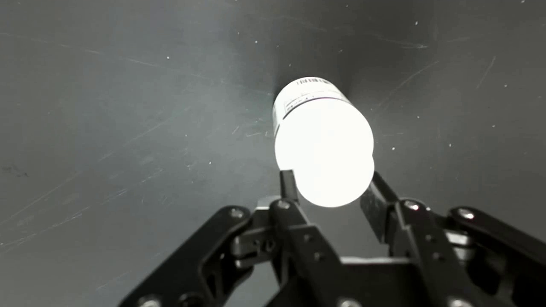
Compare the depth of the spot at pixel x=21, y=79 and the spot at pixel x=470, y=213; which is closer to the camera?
spot at pixel x=470, y=213
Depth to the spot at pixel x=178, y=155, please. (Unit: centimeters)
26.1
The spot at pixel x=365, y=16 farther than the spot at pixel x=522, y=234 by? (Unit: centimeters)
10.9
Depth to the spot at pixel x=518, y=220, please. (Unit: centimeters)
28.7
